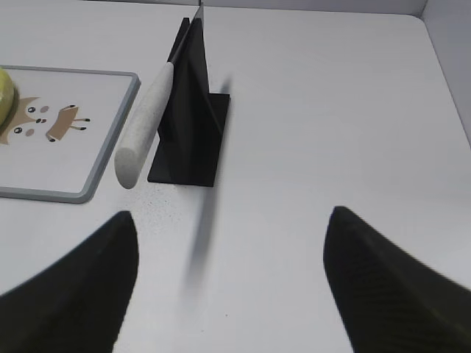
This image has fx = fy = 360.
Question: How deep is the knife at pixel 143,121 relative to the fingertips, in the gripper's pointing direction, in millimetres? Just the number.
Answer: 170

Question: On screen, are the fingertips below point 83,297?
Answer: no

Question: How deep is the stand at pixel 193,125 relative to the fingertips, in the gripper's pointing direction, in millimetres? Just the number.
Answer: 302

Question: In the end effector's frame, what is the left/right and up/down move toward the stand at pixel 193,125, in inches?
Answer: 1.6 left; 2.4 down

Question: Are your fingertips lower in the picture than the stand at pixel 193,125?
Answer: yes

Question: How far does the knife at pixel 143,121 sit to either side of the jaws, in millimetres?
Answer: 66 left

